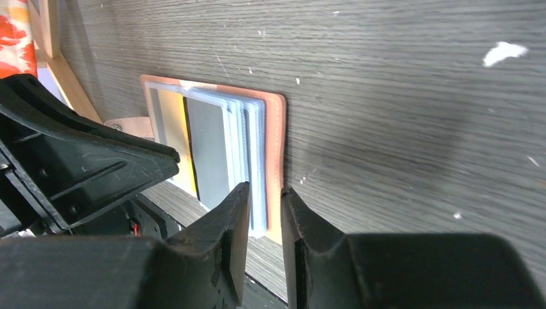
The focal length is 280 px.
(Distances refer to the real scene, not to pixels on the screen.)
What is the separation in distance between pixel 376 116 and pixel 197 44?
0.13 m

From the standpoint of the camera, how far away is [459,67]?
9.8cm

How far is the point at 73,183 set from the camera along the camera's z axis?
182 mm

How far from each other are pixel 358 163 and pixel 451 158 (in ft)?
0.13

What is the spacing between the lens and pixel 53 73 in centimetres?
37.5

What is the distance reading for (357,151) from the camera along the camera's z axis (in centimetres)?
13.5

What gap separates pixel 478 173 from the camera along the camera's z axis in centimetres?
10.4

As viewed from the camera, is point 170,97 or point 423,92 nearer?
point 423,92

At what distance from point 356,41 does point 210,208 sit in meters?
0.16

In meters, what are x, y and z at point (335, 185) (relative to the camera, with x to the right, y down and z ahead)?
(0.036, 0.015, 0.151)

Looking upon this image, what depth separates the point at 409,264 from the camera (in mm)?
32

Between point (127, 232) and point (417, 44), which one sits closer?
point (417, 44)

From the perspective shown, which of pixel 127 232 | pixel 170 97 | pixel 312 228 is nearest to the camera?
pixel 312 228

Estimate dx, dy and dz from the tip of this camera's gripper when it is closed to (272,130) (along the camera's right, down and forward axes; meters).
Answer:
(0.005, -0.034, 0.011)

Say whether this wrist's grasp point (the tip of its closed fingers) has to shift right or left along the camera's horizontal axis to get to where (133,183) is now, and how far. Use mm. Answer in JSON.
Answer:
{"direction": "left", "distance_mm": 94}

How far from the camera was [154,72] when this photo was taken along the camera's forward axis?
0.782 ft

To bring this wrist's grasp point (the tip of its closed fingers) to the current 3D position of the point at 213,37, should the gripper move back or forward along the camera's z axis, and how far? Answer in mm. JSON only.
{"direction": "forward", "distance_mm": 27}

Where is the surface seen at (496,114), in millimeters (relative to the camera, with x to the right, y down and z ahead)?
(78, -15, 95)

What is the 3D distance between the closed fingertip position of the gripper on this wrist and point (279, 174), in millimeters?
23

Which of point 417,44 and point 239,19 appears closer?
point 417,44

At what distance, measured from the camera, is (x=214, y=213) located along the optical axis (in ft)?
0.33

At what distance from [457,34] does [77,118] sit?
0.23 m

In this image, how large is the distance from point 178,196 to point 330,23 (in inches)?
9.00

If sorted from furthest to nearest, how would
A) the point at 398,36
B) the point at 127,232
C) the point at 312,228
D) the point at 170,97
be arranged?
the point at 127,232 > the point at 170,97 > the point at 398,36 > the point at 312,228

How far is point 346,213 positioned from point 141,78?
0.691 ft

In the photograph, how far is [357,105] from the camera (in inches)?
5.03

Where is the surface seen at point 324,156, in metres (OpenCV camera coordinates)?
(0.029, -0.001, 0.150)
